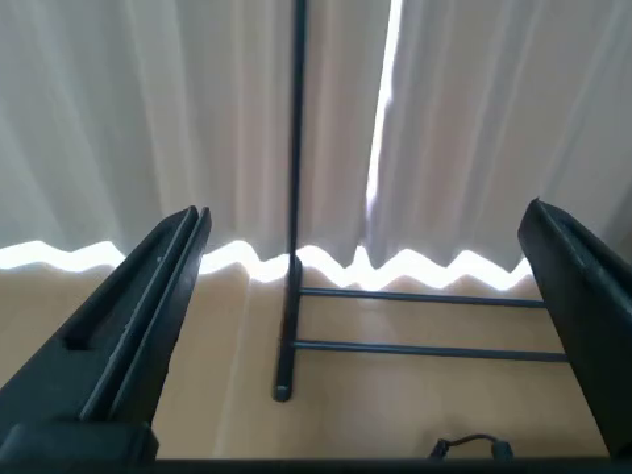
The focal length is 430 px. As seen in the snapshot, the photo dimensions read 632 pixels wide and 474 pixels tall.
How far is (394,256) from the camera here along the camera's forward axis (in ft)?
3.613

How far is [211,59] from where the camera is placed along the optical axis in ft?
2.645

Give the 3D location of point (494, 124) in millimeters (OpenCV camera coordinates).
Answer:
(362, -230, 851)

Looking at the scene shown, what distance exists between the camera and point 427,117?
860 mm

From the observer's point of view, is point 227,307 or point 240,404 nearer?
point 240,404

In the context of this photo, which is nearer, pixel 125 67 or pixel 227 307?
pixel 125 67

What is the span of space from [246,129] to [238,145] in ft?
0.155

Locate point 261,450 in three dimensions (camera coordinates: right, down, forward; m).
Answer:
(-0.098, 0.386, 0.774)

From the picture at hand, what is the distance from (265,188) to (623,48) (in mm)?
749

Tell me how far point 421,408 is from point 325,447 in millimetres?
205

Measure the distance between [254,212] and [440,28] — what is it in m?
0.548

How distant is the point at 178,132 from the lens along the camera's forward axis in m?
0.893

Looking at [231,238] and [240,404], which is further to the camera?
[231,238]

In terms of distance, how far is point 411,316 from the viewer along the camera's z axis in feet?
3.310

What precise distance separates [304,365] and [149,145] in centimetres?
58.8

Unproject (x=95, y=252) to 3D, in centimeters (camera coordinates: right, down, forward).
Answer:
(-57.5, 3.8, 113.3)

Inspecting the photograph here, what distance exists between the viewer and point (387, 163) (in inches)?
35.80

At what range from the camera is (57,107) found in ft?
2.864

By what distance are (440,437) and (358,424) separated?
15.5cm

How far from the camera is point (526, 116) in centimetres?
85.1

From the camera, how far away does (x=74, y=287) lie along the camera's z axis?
1.067 m
